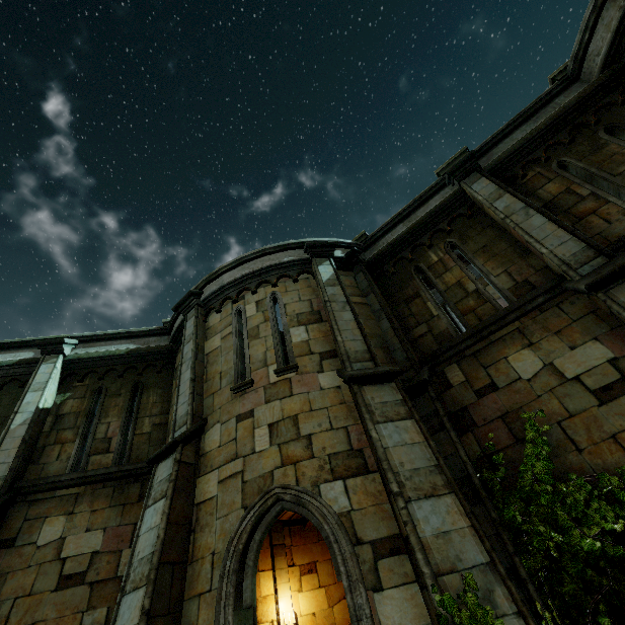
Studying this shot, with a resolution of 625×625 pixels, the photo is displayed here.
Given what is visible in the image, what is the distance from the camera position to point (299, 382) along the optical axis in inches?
257

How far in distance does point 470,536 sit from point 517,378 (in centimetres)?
286

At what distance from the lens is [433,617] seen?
12.1 feet

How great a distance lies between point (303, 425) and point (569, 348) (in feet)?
15.2

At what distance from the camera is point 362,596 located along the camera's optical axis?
3913 mm

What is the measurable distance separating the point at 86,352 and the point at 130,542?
5.75 meters

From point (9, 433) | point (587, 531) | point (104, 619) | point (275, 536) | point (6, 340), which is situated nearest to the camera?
point (587, 531)

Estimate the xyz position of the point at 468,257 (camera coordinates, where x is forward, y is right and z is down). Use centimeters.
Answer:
(760, 363, -128)

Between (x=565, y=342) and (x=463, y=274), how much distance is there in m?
2.56

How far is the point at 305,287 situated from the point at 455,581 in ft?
21.1

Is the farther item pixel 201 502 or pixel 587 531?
pixel 201 502

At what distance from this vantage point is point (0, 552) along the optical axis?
6274 millimetres

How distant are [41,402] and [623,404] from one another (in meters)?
12.0

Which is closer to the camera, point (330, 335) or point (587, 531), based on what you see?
point (587, 531)

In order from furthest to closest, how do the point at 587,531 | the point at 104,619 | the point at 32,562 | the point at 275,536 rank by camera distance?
1. the point at 275,536
2. the point at 32,562
3. the point at 104,619
4. the point at 587,531

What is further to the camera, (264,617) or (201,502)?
(264,617)

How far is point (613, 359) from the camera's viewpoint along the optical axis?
494cm

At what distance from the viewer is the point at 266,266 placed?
8944 millimetres

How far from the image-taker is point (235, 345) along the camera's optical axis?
7687 millimetres

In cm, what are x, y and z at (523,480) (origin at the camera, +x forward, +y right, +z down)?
(472, 305, 244)

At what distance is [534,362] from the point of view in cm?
563

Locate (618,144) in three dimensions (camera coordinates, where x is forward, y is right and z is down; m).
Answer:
(6.54, 6.09, -3.35)

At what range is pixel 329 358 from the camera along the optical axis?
22.6 ft
